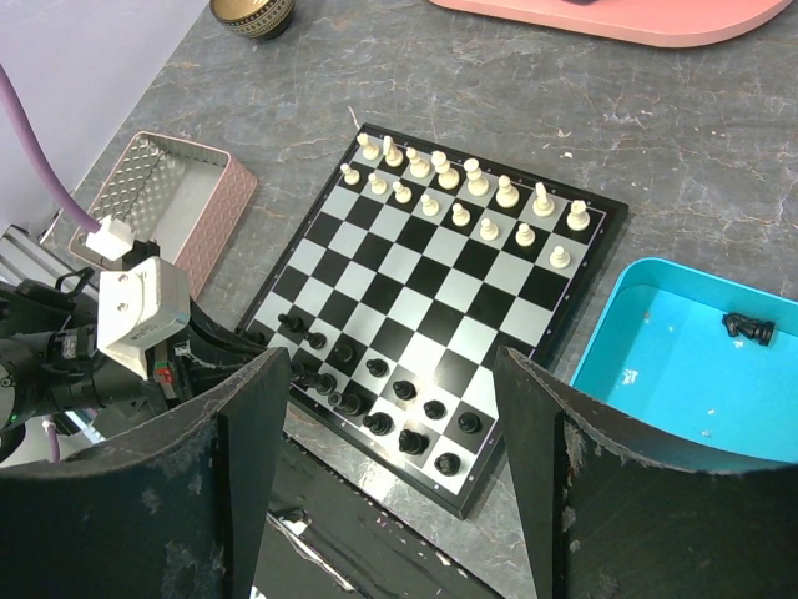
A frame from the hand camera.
From the wrist camera view, how far is the blue tray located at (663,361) from the fingertips? No need to be exact.
296 mm

How far does the TCP still need to travel forward to reach the level of the chessboard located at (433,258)? No need to be exact.
225 mm

how far is the black pawn located at (447,464) away from the gripper tips
No need to be exact.
245 mm

